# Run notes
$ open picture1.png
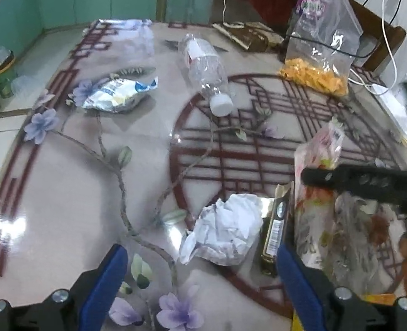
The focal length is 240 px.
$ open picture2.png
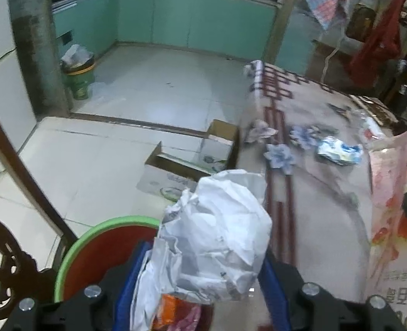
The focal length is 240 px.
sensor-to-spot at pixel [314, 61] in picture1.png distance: 404 mm
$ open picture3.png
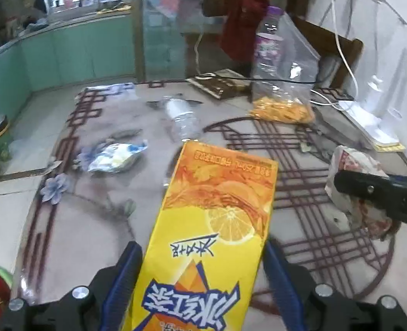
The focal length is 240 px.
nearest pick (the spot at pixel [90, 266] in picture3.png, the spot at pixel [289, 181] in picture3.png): the spot at pixel [90, 266] in picture3.png
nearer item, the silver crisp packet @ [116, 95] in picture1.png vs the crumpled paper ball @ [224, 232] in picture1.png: the crumpled paper ball
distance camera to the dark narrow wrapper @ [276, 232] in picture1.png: 204 mm
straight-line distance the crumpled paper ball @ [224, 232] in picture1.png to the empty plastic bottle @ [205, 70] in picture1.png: 243 mm
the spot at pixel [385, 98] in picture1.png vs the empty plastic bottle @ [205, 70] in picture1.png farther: the spot at pixel [385, 98] in picture1.png
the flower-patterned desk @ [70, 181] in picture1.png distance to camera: 243 mm
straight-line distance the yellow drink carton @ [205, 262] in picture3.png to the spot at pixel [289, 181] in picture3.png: 325 mm
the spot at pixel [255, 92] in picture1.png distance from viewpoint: 387 mm
